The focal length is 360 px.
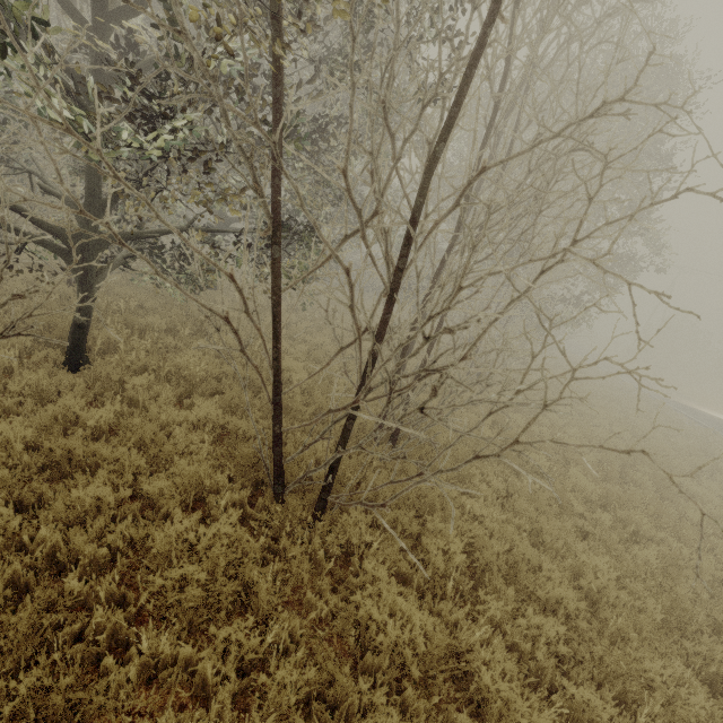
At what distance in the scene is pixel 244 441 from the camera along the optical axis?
630cm

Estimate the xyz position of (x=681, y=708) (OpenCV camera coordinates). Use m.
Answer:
(3.71, 4.02, 4.19)

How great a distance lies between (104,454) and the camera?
4.73 meters

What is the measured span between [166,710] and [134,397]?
16.4 feet

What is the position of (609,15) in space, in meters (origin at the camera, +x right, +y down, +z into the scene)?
(4.72, -6.60, 6.89)

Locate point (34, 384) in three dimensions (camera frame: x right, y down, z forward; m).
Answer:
(-5.21, 0.37, 5.76)

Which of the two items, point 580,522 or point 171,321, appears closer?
point 580,522

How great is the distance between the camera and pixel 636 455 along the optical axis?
36.8ft

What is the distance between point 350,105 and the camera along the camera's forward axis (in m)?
3.27

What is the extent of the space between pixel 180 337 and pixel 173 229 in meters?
7.04

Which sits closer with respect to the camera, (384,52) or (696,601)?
(696,601)

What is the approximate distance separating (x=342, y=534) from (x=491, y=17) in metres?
5.88

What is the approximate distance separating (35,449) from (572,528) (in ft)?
28.0

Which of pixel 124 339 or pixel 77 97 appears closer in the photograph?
pixel 77 97

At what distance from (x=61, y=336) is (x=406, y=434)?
24.8 ft

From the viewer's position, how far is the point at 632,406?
18875 millimetres

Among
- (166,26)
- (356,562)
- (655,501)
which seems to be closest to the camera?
(166,26)

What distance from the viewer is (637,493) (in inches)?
331

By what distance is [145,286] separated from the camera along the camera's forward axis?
12727 mm

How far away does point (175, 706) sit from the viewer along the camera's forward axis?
3.08 m

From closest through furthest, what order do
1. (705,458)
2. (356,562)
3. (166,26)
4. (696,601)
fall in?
(166,26)
(356,562)
(696,601)
(705,458)

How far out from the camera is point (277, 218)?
3.57 metres

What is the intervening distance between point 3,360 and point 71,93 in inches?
168
